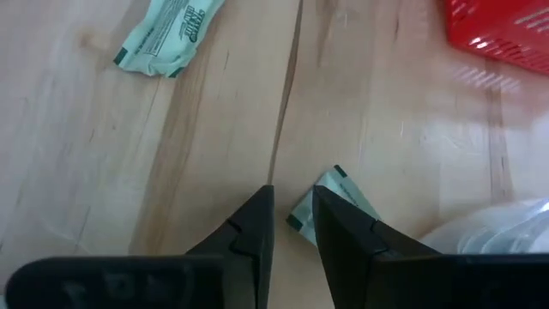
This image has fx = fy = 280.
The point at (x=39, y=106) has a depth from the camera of 94 mm.
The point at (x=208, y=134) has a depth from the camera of 109 mm.
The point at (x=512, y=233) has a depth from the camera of 138 mm.
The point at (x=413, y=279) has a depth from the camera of 48 mm.
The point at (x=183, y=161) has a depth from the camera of 104 mm.
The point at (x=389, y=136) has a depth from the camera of 134 mm.
